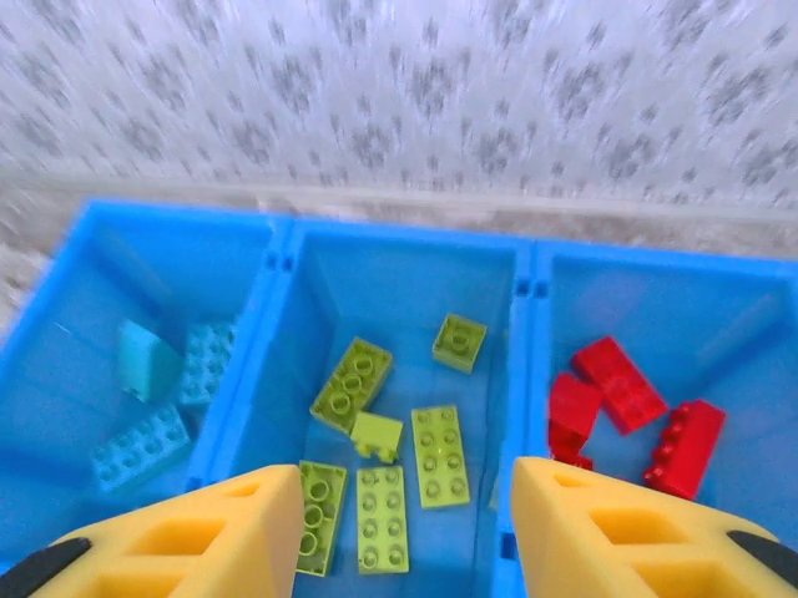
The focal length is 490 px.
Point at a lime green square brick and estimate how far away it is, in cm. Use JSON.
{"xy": [461, 336], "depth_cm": 35.9}
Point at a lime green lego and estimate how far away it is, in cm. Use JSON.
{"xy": [383, 553], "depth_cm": 30.3}
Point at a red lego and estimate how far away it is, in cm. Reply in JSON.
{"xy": [688, 441], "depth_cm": 30.4}
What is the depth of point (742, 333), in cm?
29.7
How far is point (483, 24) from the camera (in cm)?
34.1
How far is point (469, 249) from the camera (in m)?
0.297
